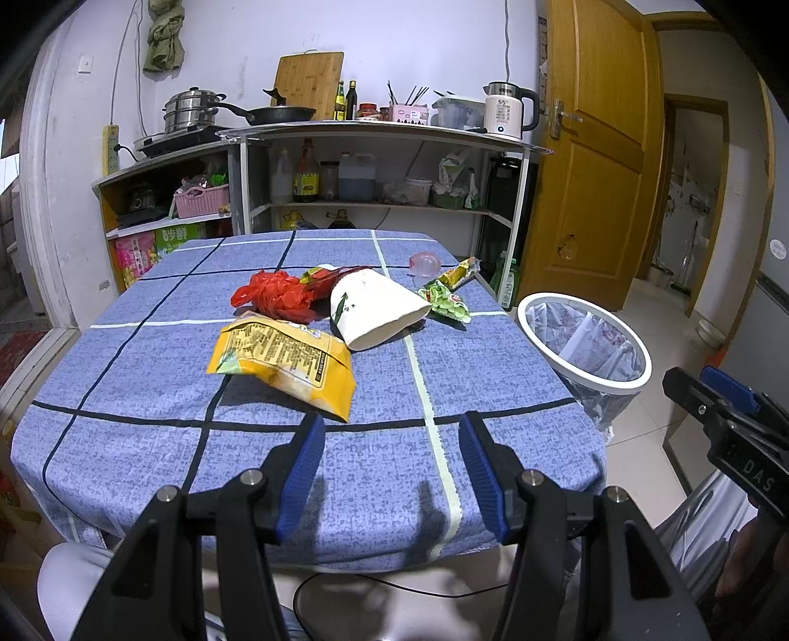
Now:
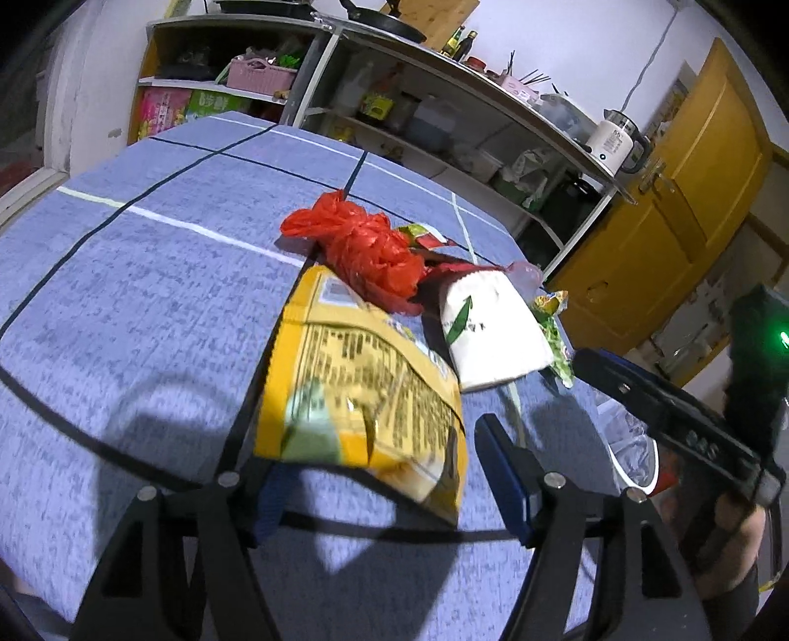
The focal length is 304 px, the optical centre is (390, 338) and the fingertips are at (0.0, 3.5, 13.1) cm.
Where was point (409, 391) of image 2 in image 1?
[280, 342]
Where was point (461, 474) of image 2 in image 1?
[339, 386]
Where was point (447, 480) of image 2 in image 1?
[315, 382]
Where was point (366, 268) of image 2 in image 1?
[273, 303]
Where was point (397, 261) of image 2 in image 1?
[284, 291]
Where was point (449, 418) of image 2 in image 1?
[319, 355]
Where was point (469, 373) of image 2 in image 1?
[349, 334]
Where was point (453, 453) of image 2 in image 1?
[320, 370]
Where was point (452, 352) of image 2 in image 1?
[339, 328]
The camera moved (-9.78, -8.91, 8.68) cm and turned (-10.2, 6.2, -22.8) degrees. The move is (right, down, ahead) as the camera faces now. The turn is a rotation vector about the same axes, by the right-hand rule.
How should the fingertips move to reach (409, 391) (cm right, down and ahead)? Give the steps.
Same point in image 1: (280, 342)
Lens distortion: small
With the camera's turn undone = (280, 342) rotated by (10.2, -6.2, 22.8) degrees = (257, 234)
Parallax in y = 234 - 391 = -157 px
Pixels from centre = 234 - 338 = -104 px
Depth = (focal length * move down - pixels from centre * move ahead) / parallax = (304 * (-8.91) - (-104) * 8.68) / (-157) = (-2708.64 - (-902.72)) / (-157) = -1805.92 / (-157) = 11.5 cm
Right of the camera = (x - centre x) * depth / focal length = (409 - 390) * 11.5 / 304 = 0.7 cm
Down from the camera = (y - centre y) * depth / focal length = (391 - 338) * 11.5 / 304 = 2.0 cm
Offset = (right, down, depth) - fingertips = (0.7, 2.0, 11.5) - (0.0, 3.5, 13.1) = (0.7, -1.5, -1.6) cm
Between the fingers? maybe
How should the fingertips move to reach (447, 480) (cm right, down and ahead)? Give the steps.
Same point in image 1: (315, 382)
Lens distortion: small
With the camera's turn undone = (315, 382) rotated by (10.2, -6.2, 22.8) degrees = (279, 289)
Parallax in y = 289 - 480 = -191 px
Pixels from centre = 289 - 338 = -49 px
Depth = (focal length * move down - pixels from centre * move ahead) / parallax = (304 * (-8.91) - (-49) * 8.68) / (-191) = (-2708.64 - (-425.32)) / (-191) = -2283.32 / (-191) = 12.0 cm
Right of the camera ≈ 2.5 cm
Down from the camera ≈ 6.3 cm
Offset = (right, down, depth) - fingertips = (2.5, 6.3, 12.0) - (0.0, 3.5, 13.1) = (2.5, 2.8, -1.1) cm
Between the fingers? no
